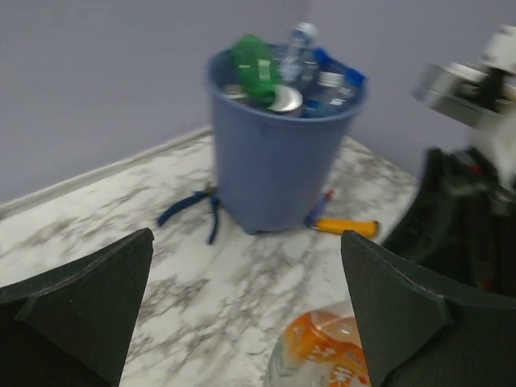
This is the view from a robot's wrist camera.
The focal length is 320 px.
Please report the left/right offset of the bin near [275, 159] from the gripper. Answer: right by 2.7 cm
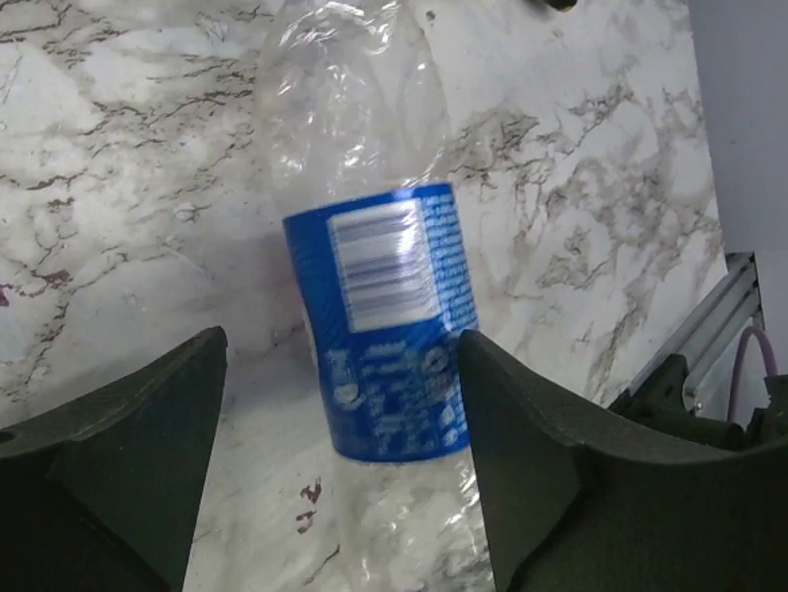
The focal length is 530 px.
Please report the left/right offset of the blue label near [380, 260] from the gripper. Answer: right by 1.1 cm
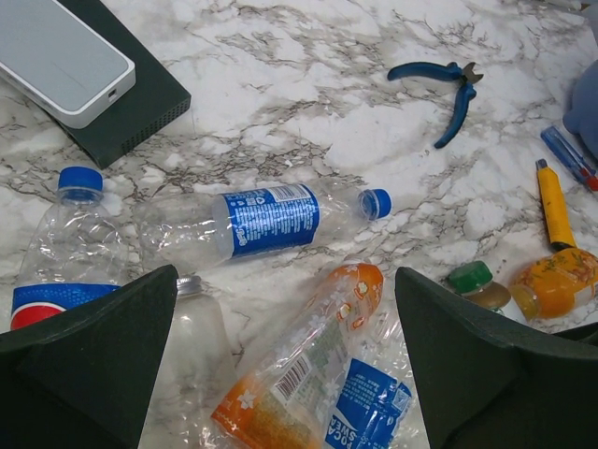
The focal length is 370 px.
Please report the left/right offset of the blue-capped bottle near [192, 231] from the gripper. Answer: left by 8.4 cm
